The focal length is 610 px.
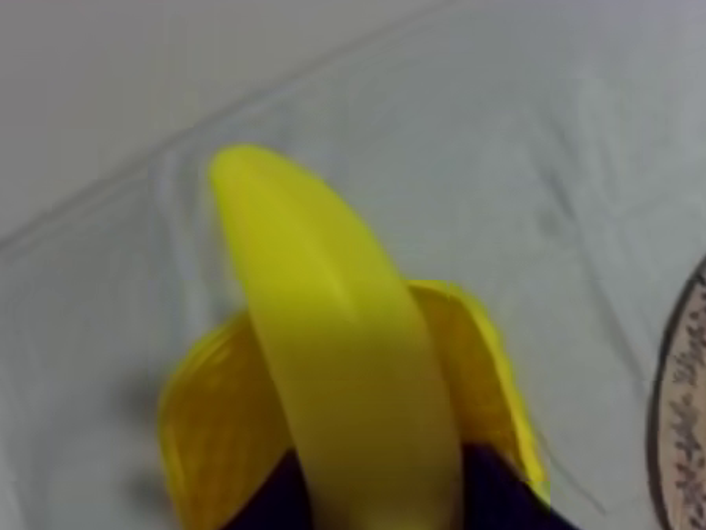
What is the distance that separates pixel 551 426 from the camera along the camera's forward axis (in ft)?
1.218

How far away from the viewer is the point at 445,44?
0.451 meters

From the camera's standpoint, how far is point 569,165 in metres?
0.405

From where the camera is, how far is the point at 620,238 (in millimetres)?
384

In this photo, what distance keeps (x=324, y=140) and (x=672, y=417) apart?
0.320 meters

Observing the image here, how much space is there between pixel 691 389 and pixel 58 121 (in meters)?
0.490

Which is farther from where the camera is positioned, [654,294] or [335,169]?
[335,169]

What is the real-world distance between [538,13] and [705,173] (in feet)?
0.587

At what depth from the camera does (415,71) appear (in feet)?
1.485

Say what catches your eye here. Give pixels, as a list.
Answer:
- banana [324, 371]
- yellow basket [200, 436]

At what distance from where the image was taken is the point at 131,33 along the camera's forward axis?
37.8 centimetres

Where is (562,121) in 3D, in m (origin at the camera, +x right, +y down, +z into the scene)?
(0.150, -0.104, 0.412)

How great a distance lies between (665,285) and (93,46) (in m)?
0.423

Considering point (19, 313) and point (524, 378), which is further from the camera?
point (19, 313)

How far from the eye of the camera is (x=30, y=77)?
1.236 feet

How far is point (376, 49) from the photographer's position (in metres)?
0.466

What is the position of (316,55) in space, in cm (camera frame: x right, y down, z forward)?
(-3.0, -16.8, 46.8)
